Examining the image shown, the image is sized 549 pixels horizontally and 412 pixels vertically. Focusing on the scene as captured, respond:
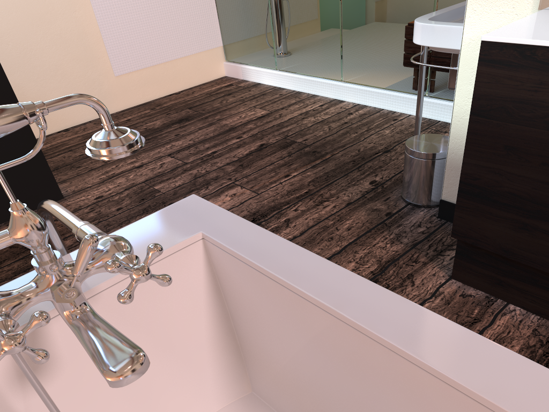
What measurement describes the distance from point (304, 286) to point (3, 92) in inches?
81.2

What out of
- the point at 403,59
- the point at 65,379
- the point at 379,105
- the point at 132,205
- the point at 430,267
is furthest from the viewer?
the point at 379,105

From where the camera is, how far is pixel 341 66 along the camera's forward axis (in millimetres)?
3411

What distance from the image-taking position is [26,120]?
0.49 metres

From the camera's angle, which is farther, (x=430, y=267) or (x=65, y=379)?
(x=430, y=267)

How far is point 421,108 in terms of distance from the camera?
86.9 inches

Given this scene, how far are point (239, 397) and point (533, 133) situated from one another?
994 millimetres

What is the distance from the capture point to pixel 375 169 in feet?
8.29

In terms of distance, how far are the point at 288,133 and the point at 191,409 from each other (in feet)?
7.53

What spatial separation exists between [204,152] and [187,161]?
14cm

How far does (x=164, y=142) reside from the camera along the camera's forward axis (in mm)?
3134

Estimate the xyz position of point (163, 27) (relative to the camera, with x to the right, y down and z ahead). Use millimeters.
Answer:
(-889, -1583, 3813)

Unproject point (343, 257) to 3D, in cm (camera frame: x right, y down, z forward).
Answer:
(28, 13, 192)

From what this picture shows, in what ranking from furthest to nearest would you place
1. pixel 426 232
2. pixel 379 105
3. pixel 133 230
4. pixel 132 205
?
pixel 379 105 > pixel 132 205 > pixel 426 232 > pixel 133 230

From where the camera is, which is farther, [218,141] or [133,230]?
[218,141]

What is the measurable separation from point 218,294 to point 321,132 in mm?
2198

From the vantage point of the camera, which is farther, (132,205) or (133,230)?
(132,205)

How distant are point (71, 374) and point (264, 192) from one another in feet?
5.54

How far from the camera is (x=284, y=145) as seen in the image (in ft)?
9.55

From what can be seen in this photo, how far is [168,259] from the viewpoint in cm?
90

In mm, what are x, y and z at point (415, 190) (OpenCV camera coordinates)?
(634, -154, 2131)

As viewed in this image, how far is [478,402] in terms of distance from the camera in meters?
0.58

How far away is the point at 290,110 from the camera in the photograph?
11.3ft
